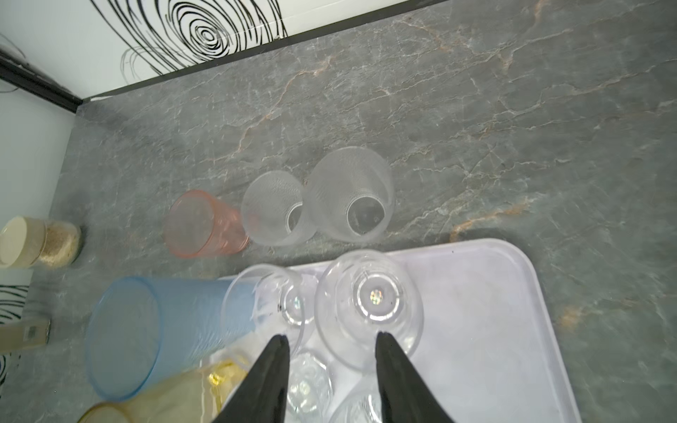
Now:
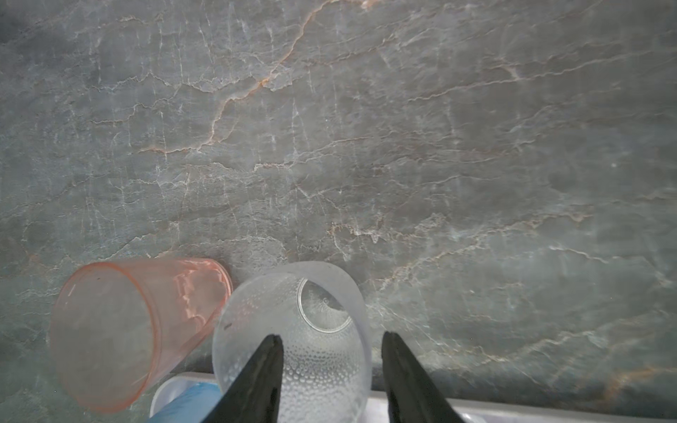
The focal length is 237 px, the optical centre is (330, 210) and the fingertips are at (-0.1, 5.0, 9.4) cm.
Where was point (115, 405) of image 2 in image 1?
[185, 254]
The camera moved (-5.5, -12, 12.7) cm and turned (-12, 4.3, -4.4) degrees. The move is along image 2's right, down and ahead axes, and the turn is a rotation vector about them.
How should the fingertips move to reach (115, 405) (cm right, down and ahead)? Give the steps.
In image 1: (185, 254)
Lens distortion: small
Without the rotation = (185, 254) rotated by (12, -4.3, 4.4) degrees = (160, 193)
Shift in y = 193 - 405 = -212 px
Pixels from centre = 193 - 210 = -17 px
Depth = (focal length * move down - pixels from centre * move ahead) / shift = (237 * (-12) - (-17) * 12.7) / (-212) = (-2844 - (-215.9)) / (-212) = -2628.1 / (-212) = 12.4 cm
Right of the camera ~ -11.3 cm
Down from the camera ~ 9.6 cm
Offset = (right, down, depth) - fingertips = (-11.3, 9.6, 12.4) - (-0.1, 5.0, 9.4) = (-11.2, 4.6, 3.0) cm
Between the fingers? no
